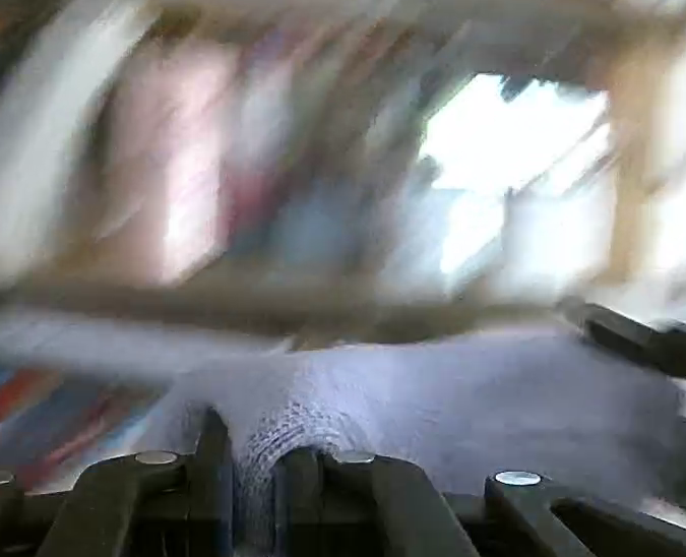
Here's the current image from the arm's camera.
The camera sees the spot at pixel (434,175) at a depth of 60.4 centimetres.
The scene depth at the spot at pixel (259,12) is 60.4 centimetres.
The spot at pixel (157,106) lies at roughly 53.5 centimetres from the camera.
The vector from the spot at pixel (582,234) to the spot at pixel (157,106) has a length of 39.4 centimetres.
Looking through the camera, the spot at pixel (115,52) is about 51.6 centimetres away.
The spot at pixel (582,234) is at a depth of 67.6 centimetres.
